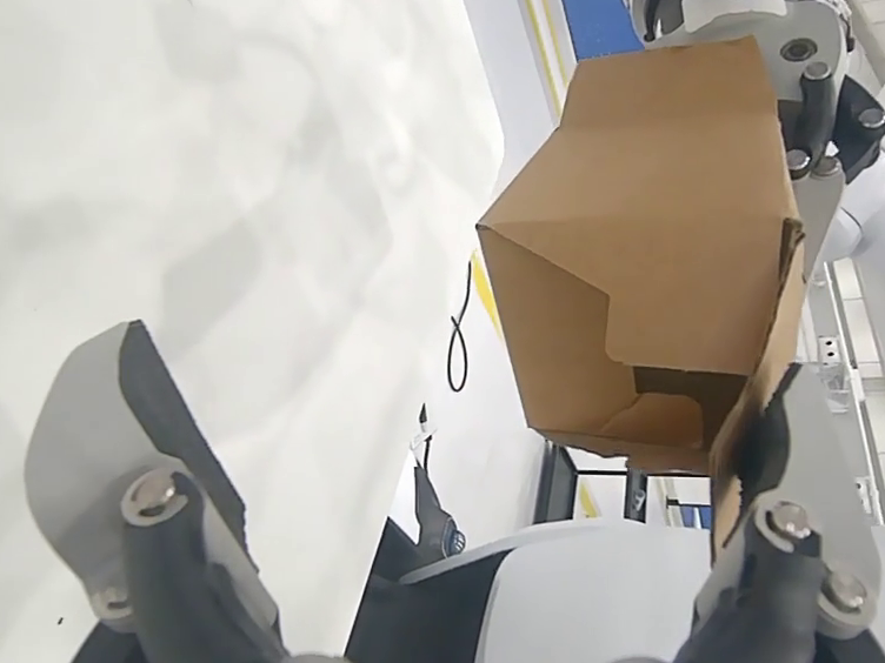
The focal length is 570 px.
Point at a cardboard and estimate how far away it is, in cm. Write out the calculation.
Position in the image: (640, 250)
Opposite edges: (498, 308), (799, 250)
Span in pixels = √((799 - 498)² + (308 - 250)²) = 307 px
Actual span ≈ 7.6 cm
Depth = focal length × actual span / span in pixels = 570 × 7.6 / 307 = 14.1 cm
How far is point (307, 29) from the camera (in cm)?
32.8
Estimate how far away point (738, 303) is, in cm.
12.4
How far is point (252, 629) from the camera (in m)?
0.07
